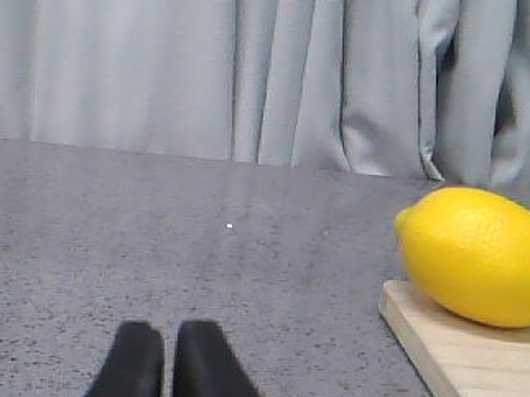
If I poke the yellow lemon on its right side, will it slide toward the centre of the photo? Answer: yes
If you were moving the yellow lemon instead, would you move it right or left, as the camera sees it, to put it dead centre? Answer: left
